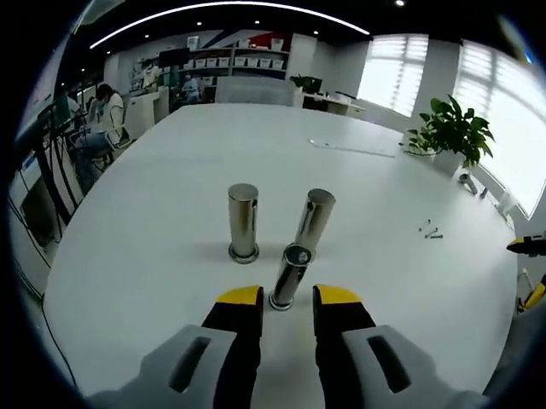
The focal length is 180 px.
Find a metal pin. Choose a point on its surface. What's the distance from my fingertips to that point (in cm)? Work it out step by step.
Where the fingertips would meet: pixel (289, 293), depth ≈ 11.6 cm
Metal pin: pixel (243, 250), depth ≈ 14.1 cm
Ahead = object depth - fingertip depth = 14.1 - 11.6 = 2.5 cm
Right of the fingertips ≈ -3.7 cm
Down from the fingertips ≈ -2.4 cm
Distance = sqrt(ahead^2 + right^2 + down^2) = sqrt(2.5^2 + (-3.7)^2 + (-2.4)^2) = 5.1 cm
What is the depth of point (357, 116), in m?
2.684
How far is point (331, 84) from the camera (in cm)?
399.7
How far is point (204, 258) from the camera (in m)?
0.140
